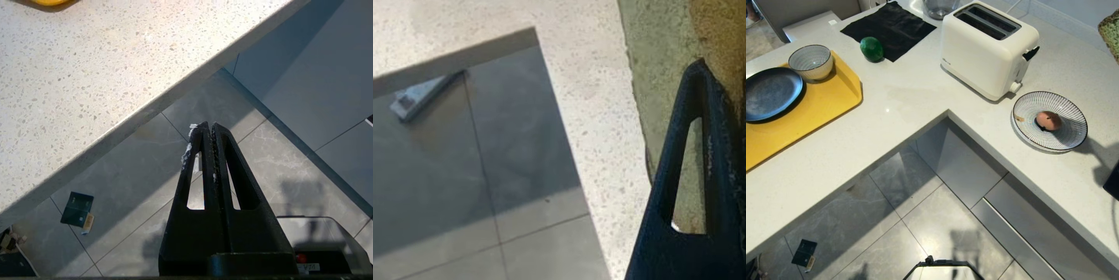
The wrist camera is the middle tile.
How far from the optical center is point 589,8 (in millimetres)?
559

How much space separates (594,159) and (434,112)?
3.562 feet

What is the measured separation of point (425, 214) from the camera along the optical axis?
143.5cm

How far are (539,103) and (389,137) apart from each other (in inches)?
15.41

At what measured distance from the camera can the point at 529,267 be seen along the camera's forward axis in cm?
133.4

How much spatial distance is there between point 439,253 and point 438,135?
0.991 feet

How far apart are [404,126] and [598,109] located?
1.098 meters

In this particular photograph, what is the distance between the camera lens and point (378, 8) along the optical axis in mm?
613

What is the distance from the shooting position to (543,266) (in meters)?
1.328

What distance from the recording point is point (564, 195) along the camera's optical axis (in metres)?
1.375

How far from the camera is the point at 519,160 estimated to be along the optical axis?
143.1 cm

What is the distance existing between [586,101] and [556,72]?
44 mm

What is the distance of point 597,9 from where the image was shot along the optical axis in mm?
556

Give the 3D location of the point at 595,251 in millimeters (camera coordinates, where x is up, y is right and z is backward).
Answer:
(-262, 90, -1310)

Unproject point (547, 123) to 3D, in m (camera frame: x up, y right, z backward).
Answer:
(0.044, -0.023, -1.447)

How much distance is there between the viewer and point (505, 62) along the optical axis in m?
1.527

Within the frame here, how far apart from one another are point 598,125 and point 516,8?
16.0 centimetres

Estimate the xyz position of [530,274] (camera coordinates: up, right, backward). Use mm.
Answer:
(-311, -60, -1329)
